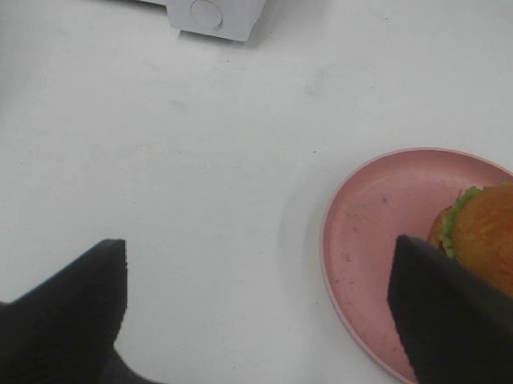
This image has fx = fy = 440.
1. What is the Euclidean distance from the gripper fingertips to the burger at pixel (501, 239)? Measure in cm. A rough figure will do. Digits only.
23
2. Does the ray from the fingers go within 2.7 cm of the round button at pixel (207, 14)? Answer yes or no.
no
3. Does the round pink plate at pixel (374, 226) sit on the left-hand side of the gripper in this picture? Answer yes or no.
no
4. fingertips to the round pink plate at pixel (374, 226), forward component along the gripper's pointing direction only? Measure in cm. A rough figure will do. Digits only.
23
